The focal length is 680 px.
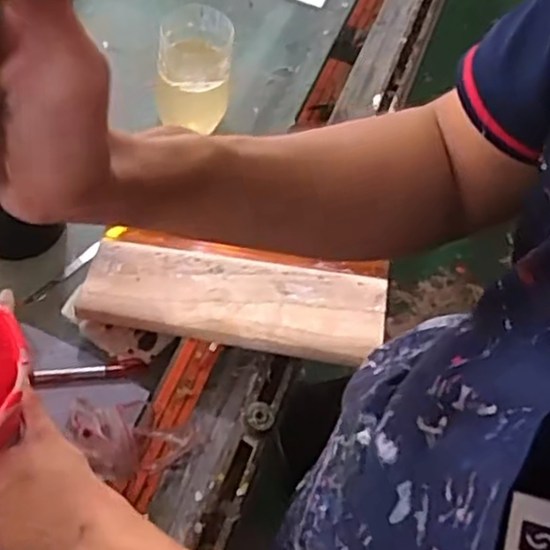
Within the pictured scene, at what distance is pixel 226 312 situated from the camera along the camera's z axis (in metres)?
0.632

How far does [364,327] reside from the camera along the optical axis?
24.41 inches

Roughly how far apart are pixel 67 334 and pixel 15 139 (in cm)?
46.6

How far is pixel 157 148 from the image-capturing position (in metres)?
0.279

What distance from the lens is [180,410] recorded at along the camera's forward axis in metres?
0.968

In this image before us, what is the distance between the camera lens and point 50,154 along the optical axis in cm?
22.2

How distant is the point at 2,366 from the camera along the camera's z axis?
0.480m

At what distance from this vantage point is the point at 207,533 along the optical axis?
1.940ft

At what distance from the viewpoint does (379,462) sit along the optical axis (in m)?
0.372

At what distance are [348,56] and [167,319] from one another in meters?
0.576

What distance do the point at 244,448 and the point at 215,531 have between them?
2.74 inches

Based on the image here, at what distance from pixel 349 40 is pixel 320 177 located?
0.756m

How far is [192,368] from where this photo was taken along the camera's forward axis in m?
0.992

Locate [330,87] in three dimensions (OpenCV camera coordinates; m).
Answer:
(0.105, -0.374, 1.334)

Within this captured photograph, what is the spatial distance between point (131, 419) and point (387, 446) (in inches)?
12.83

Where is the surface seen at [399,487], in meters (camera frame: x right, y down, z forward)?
(0.057, 0.100, 0.353)

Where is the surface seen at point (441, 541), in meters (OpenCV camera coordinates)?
(0.056, 0.092, 0.262)
